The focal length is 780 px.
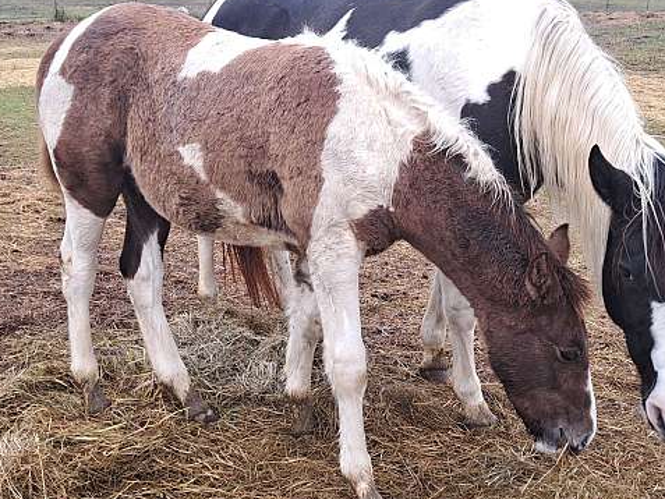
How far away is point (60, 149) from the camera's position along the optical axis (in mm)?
3422

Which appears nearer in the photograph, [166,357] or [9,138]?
[166,357]

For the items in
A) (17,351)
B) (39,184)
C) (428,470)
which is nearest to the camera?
(428,470)

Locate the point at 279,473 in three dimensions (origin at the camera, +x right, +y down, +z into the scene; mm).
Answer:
(-216, 912, 3159)

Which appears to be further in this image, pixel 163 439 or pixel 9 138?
pixel 9 138

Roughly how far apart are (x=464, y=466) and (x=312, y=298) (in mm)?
949

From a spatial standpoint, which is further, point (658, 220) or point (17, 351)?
point (17, 351)

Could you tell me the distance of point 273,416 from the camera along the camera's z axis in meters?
3.61

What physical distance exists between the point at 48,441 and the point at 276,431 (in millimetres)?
974

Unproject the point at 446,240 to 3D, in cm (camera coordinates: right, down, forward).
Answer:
(40, -3, 272)

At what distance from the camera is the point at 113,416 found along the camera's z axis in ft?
11.5

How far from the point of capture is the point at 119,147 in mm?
3332

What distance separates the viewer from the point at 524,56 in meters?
3.27

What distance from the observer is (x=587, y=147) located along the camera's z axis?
3.05 metres

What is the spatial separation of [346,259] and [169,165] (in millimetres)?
880

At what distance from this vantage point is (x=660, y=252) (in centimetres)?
267

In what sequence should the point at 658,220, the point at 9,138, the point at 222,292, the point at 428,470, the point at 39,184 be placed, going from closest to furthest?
the point at 658,220 → the point at 428,470 → the point at 222,292 → the point at 39,184 → the point at 9,138

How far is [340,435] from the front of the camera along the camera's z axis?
304 centimetres

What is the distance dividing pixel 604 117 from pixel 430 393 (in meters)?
1.59

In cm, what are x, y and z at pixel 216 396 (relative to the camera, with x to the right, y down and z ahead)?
(-56, 72, 376)

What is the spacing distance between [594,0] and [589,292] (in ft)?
120

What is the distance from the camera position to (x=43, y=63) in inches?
143

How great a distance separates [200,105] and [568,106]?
1.45 metres
